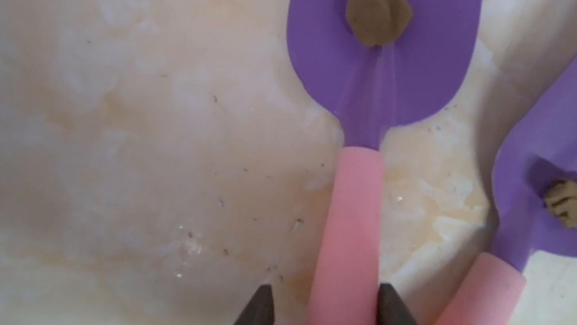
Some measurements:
Prompt: Are my finger tips less than 21 cm off from the purple pointed hand trowel seen at (433, 33)?
Response: yes

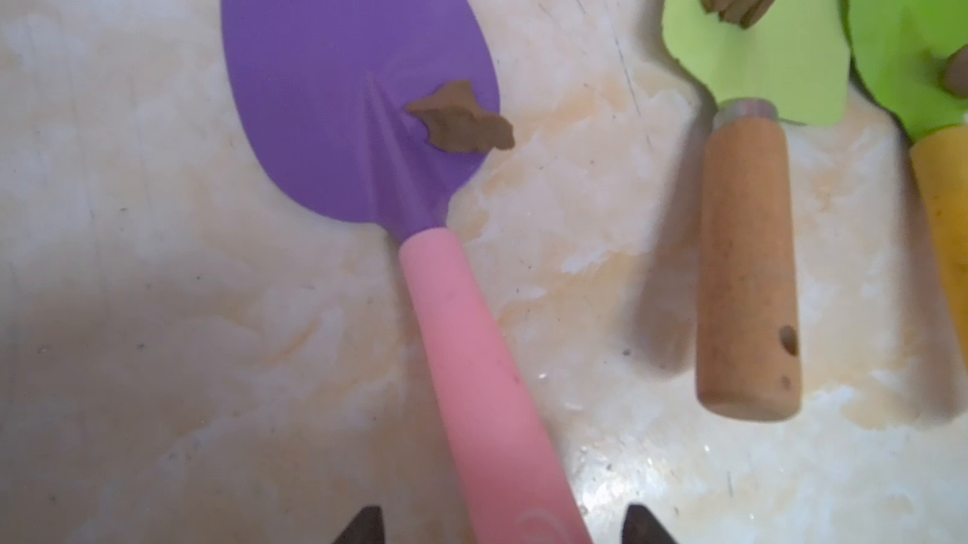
Prompt: Are my finger tips less than 9 cm off from the trowel seen at (436, 265)?
Response: yes

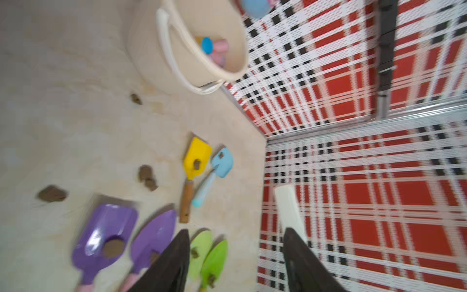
Prompt: Are my finger tips less than 80 cm off from the bucket seen at (151, 50)?
Response: yes

